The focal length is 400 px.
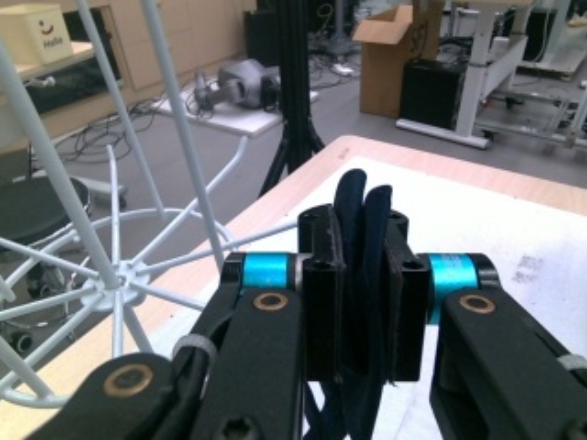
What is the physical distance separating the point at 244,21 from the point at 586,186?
252.6 centimetres

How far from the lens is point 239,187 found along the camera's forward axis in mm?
1822

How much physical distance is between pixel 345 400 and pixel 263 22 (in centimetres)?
316.2

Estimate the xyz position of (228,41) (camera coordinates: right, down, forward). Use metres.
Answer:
(-0.502, -1.391, 3.106)

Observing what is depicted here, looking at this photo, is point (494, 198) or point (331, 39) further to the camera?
point (331, 39)

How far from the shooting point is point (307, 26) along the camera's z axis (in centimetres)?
132.0

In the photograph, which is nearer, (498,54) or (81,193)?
(81,193)

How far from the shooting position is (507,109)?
2291 millimetres

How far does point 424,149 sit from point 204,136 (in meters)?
1.198

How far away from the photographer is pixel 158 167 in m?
2.013

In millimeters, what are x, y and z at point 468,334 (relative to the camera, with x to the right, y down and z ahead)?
(28, 19, 63)

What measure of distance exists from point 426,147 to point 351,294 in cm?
205.8

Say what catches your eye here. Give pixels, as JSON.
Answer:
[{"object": "fabric", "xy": [362, 248]}]

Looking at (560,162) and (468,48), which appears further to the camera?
(468,48)

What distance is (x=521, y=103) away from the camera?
2.347m

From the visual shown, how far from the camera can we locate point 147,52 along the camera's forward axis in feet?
8.615

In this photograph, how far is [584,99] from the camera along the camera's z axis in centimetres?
175.9

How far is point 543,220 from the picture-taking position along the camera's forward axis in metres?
0.496
